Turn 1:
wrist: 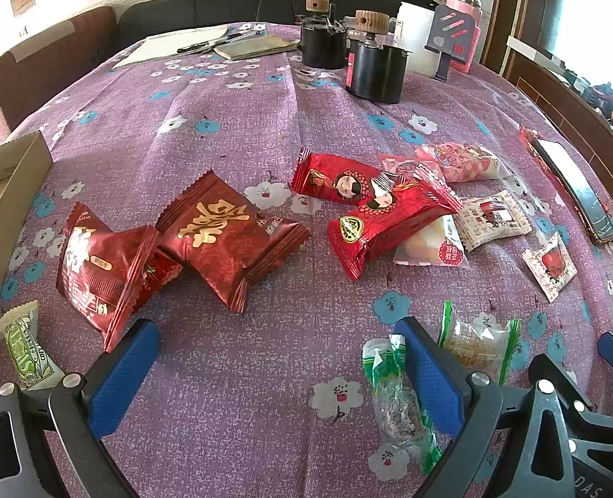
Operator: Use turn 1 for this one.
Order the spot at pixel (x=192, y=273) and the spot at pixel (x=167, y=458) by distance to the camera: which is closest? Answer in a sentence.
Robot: Of the spot at pixel (x=192, y=273) and the spot at pixel (x=167, y=458), the one in front from the camera's view is the spot at pixel (x=167, y=458).
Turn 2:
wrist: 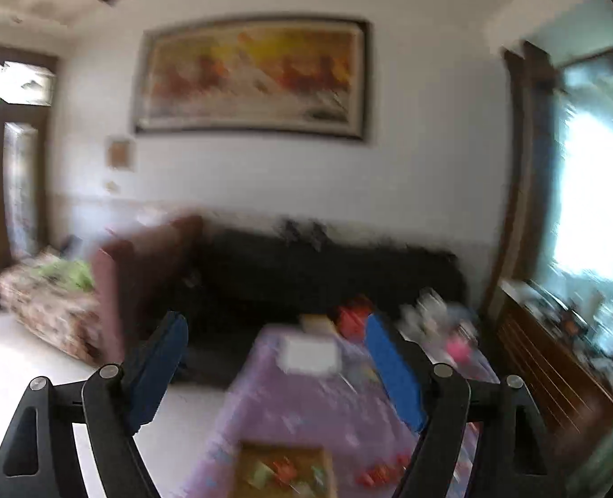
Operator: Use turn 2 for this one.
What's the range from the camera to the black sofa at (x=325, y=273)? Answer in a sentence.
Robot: The distance from the camera to the black sofa at (x=325, y=273) is 1772 millimetres.
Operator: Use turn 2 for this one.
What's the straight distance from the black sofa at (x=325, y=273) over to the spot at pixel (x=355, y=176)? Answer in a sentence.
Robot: The direct distance between the black sofa at (x=325, y=273) and the spot at pixel (x=355, y=176) works out to 690 millimetres.
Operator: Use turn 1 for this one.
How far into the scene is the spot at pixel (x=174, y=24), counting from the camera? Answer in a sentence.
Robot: The scene depth at the spot at pixel (x=174, y=24) is 920 millimetres.
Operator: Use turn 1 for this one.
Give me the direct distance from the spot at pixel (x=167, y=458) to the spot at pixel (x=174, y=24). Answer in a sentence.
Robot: The direct distance between the spot at pixel (x=167, y=458) and the spot at pixel (x=174, y=24) works out to 1588 millimetres.
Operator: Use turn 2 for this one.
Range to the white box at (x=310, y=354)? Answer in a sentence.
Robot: Measured from the camera, the white box at (x=310, y=354) is 879 millimetres away.
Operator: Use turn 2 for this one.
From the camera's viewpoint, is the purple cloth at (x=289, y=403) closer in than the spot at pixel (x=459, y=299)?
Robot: yes
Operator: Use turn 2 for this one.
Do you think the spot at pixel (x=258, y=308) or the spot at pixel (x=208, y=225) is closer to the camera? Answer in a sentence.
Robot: Comparing how far the spot at pixel (x=258, y=308) and the spot at pixel (x=208, y=225) are from the camera, the nearer is the spot at pixel (x=258, y=308).
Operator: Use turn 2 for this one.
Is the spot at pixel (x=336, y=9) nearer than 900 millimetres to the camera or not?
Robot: no
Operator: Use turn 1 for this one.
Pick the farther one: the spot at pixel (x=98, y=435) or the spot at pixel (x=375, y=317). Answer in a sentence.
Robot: Of the spot at pixel (x=98, y=435) and the spot at pixel (x=375, y=317), the one with the larger depth is the spot at pixel (x=375, y=317).
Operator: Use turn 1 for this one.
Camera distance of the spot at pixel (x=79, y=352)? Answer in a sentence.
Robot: Seen from the camera, the spot at pixel (x=79, y=352) lies at a depth of 91 millimetres.
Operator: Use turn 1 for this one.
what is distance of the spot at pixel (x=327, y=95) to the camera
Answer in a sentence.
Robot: The z-distance from the camera to the spot at pixel (x=327, y=95) is 227 millimetres.
